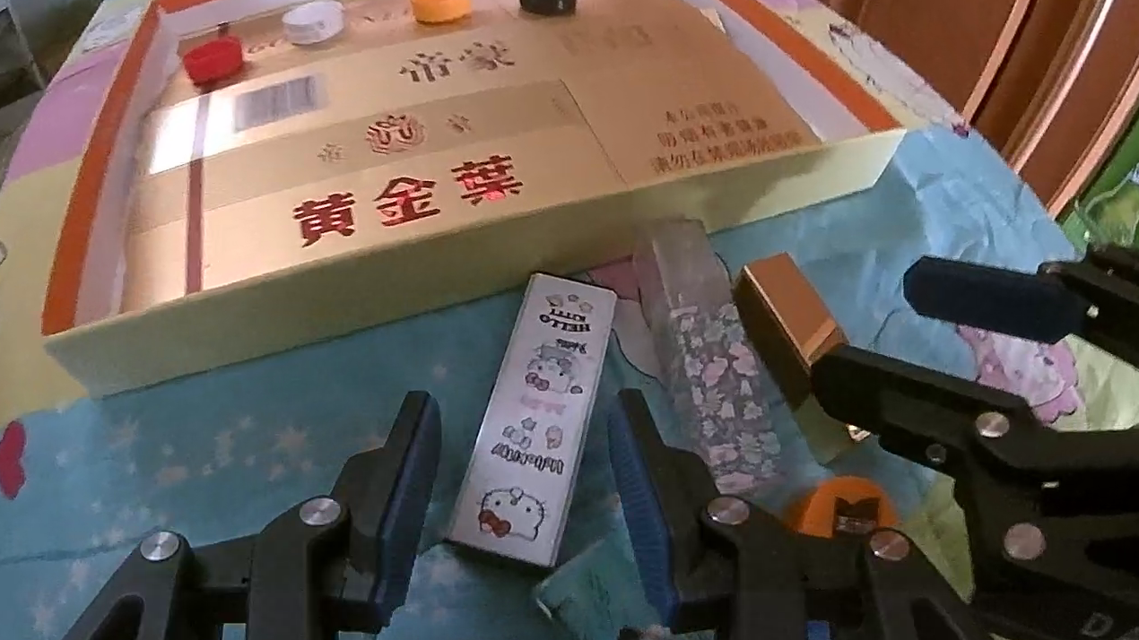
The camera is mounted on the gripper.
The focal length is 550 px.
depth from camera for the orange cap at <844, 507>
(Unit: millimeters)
109

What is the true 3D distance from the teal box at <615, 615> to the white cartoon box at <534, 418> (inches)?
2.0

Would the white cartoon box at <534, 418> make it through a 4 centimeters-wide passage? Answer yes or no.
Yes.

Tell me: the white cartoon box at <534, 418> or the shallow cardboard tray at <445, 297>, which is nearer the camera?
white cartoon box

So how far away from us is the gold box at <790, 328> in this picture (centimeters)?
13.7

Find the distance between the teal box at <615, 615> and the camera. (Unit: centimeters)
9.8

